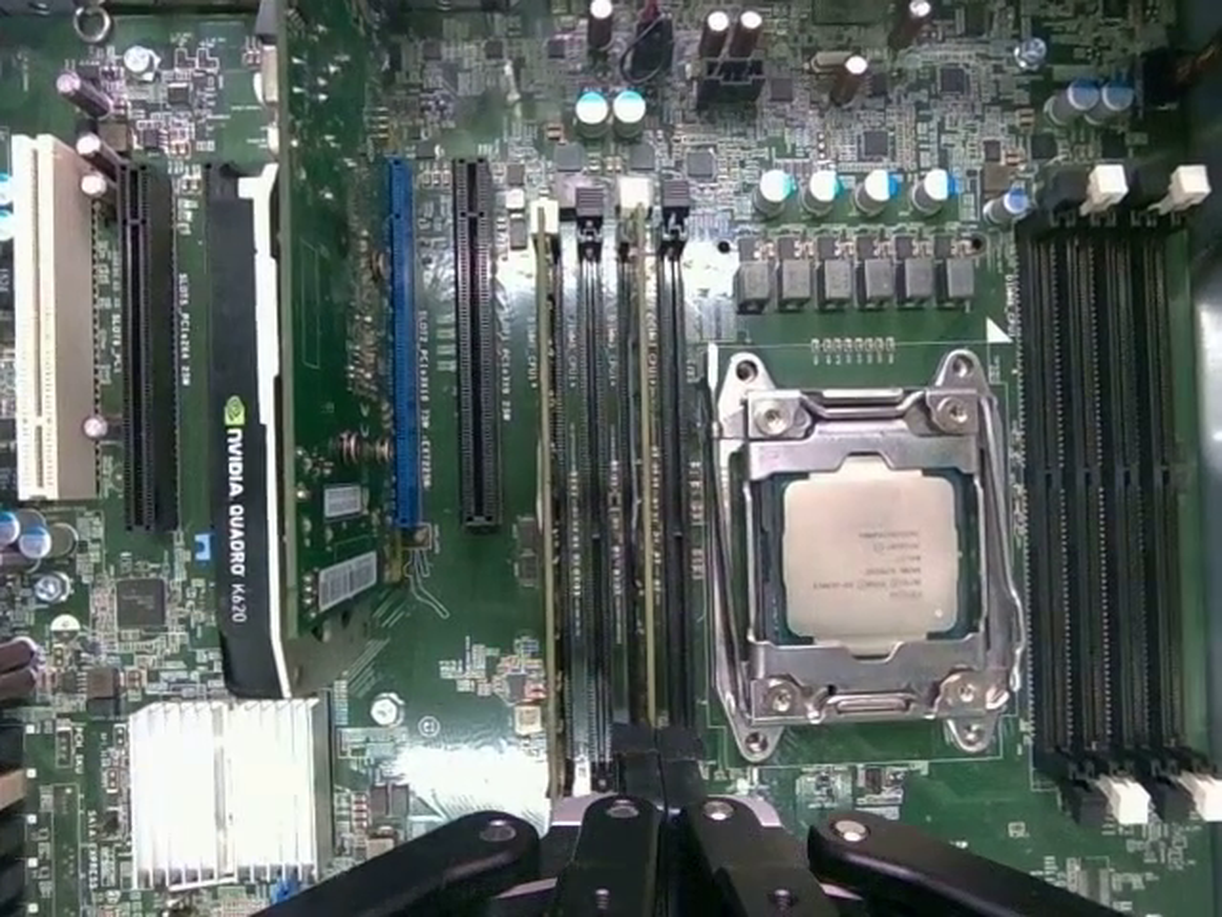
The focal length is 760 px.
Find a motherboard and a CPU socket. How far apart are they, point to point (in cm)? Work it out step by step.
Motherboard: at (506, 381), depth ≈ 19.1 cm
CPU socket: at (867, 606), depth ≈ 18.6 cm
Difference in the image plane ≈ 10.6 cm
Depth difference = 19.1 - 18.6 = 0.5 cm
Total distance = sqrt(difference in the image plane^2 + depth difference^2) = sqrt(10.6^2 + 0.5^2) = 10.6 cm
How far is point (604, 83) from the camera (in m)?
0.194
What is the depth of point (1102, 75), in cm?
19.7
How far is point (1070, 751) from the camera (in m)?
0.191
